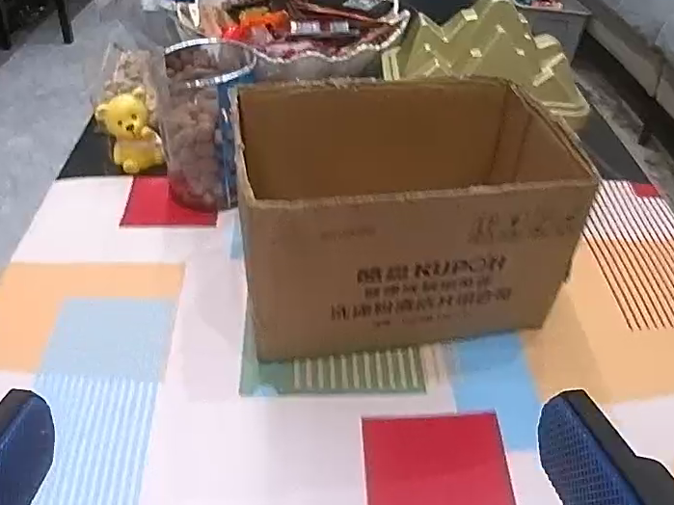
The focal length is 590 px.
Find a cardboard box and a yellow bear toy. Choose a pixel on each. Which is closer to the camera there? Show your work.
Cardboard box: at (412, 212), depth ≈ 34.5 cm
Yellow bear toy: at (122, 117), depth ≈ 59.5 cm
Depths: 34.5 < 59.5
Answer: cardboard box
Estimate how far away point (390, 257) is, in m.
0.368
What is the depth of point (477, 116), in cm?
48.0
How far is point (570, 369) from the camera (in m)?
0.417
